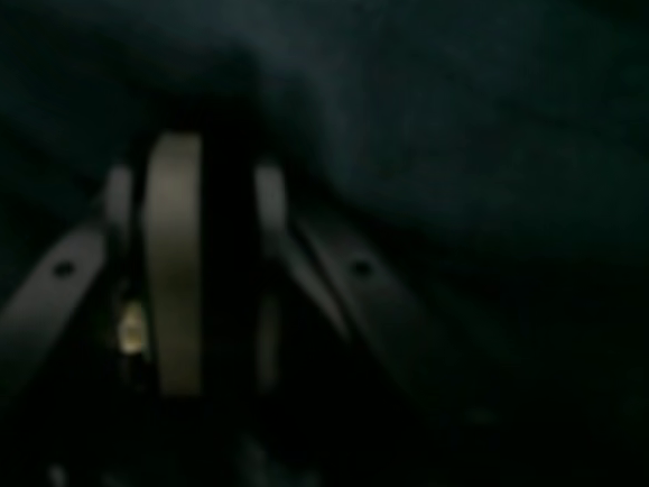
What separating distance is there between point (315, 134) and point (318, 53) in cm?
1.3

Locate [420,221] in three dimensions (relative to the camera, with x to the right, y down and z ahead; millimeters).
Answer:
(15, -4, 105)

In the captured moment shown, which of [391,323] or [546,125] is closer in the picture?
[391,323]

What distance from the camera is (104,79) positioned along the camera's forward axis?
4.14 inches

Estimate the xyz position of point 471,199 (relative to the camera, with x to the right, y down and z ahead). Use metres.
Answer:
(0.023, -0.007, 0.103)

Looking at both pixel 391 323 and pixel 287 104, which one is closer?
pixel 391 323

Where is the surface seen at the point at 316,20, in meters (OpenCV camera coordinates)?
(-0.002, -0.036, 0.099)

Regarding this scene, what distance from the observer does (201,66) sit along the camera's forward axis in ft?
0.334

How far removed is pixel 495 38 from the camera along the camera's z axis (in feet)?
0.330

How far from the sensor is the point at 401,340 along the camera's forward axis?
7.1cm

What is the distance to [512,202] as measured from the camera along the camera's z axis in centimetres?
10.4

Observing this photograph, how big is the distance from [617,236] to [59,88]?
0.098m

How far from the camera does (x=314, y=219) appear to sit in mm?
90

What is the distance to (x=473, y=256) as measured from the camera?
0.106 metres

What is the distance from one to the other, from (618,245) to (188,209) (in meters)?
0.068

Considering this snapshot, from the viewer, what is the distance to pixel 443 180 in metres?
0.103

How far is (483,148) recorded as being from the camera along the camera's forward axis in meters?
0.103

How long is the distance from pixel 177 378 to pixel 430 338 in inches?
1.88

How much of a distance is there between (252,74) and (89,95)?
0.104ft

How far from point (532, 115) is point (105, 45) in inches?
2.83
